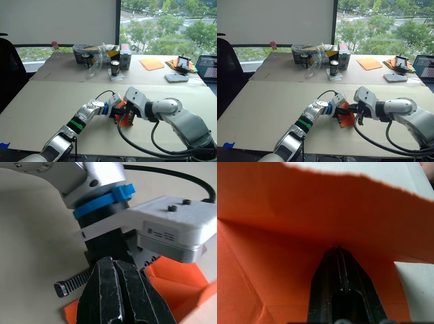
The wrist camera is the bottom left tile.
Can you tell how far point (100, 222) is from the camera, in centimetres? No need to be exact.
15 cm.
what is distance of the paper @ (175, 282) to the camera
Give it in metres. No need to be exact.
0.21 m.
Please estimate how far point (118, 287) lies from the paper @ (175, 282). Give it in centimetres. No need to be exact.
16 cm.
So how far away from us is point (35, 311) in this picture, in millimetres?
179 mm.
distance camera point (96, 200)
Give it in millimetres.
156 mm.
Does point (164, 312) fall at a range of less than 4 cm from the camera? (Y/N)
N.
